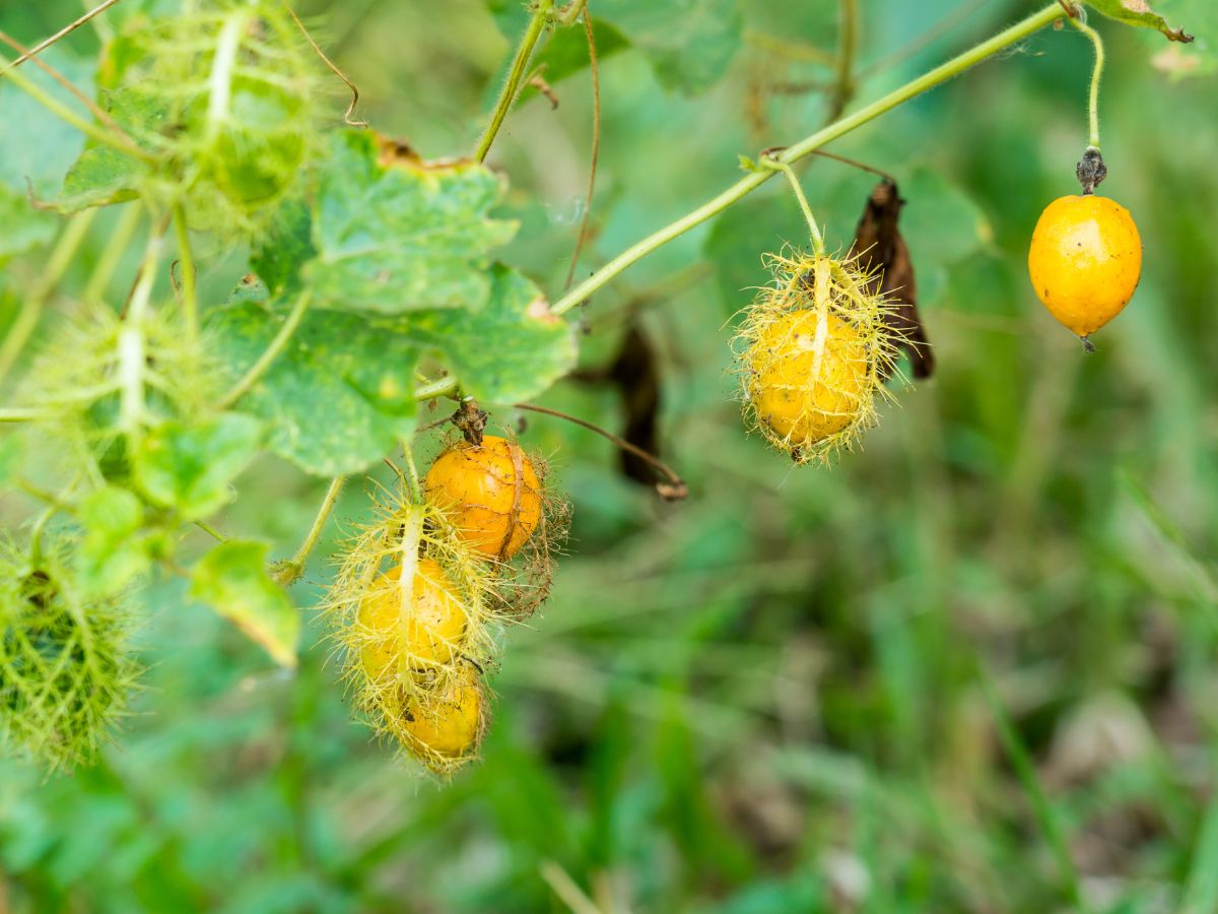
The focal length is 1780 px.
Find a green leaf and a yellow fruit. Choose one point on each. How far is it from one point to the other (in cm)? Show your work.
Green leaf: pixel (400, 233), depth ≈ 27.0 cm
Yellow fruit: pixel (1085, 261), depth ≈ 29.3 cm
Difference across the image ≈ 11.0 cm
Depth difference = 29.3 − 27.0 = 2.3 cm
Total distance = √(difference across the image² + depth difference²) = √(11.0² + 2.3²) = 11.2 cm
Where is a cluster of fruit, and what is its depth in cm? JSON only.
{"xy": [443, 595], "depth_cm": 29.0}
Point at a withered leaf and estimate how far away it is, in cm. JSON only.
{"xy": [893, 270], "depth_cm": 35.9}
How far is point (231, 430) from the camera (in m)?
0.247
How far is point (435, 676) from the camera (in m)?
0.287
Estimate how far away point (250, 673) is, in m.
0.491
